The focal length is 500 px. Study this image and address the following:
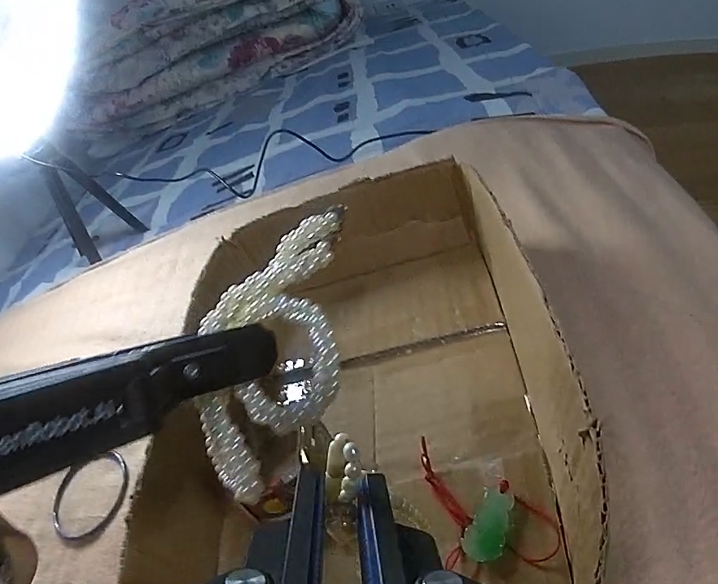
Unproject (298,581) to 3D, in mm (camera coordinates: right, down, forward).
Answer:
(-10, 48, 73)

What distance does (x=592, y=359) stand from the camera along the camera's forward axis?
0.236 meters

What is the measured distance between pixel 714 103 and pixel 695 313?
122.6cm

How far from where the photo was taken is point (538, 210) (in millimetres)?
337

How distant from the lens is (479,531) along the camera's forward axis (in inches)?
6.90

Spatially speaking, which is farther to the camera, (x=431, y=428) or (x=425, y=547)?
(x=431, y=428)

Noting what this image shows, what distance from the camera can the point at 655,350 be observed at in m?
0.227

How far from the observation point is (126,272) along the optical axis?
48.5 centimetres

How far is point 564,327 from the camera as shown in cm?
25.6

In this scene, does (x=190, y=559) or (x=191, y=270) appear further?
(x=191, y=270)

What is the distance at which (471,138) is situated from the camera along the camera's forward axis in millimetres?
439

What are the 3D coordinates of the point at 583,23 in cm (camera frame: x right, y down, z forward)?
(71.0, -86.8, 131.4)

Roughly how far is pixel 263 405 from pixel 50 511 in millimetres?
243

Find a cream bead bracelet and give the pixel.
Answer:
[342,464]

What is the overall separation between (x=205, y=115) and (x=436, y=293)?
0.842m

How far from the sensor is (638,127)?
103.1 cm

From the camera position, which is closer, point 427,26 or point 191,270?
point 191,270

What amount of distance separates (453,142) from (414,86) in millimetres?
269
